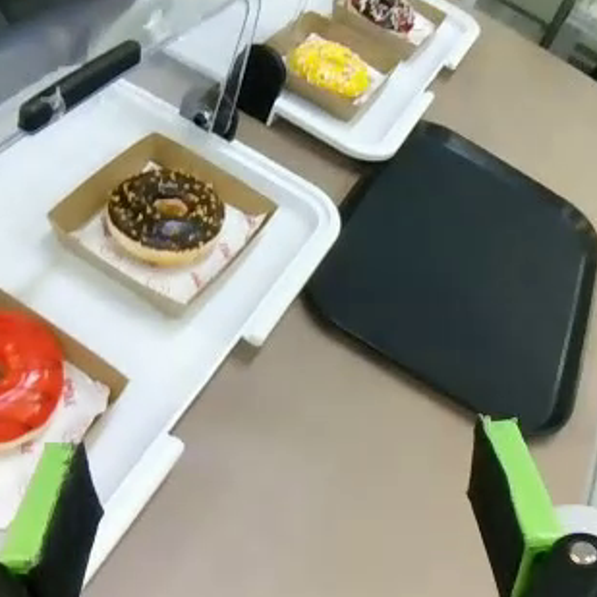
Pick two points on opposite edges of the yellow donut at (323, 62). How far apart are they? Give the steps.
True size ≈ 8.8 cm
Edges: (294, 52), (368, 81)
Size in the image = √((368 − 294)² + (81 − 52)²) = 79 px
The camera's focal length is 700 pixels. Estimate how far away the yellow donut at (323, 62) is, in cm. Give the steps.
Depth = focal length × true size ÷ size in the image = 700 × 8.8 ÷ 79 = 78.0 cm
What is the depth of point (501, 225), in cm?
70.0
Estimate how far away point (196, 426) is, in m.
0.466
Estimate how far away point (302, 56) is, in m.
0.750
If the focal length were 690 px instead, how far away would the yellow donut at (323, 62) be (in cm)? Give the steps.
Depth = focal length × true size ÷ size in the image = 690 × 8.8 ÷ 79 = 76.9 cm
